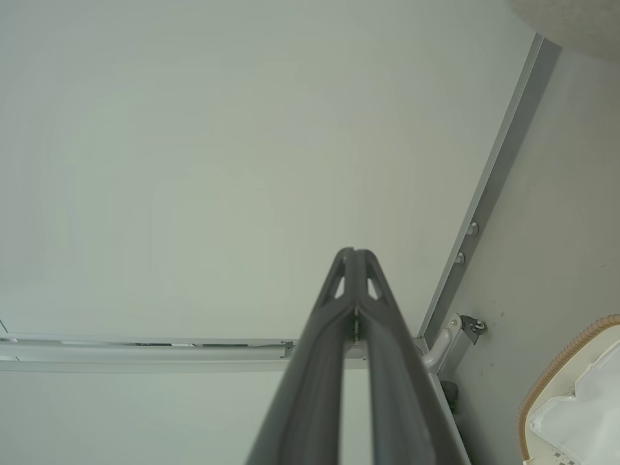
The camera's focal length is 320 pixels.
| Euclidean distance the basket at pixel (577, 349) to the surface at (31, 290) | 109.0 centimeters |
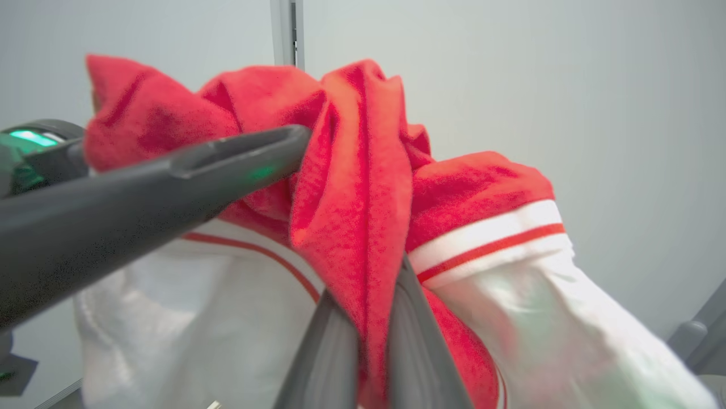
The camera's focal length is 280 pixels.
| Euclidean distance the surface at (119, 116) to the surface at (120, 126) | 0.3 centimeters |
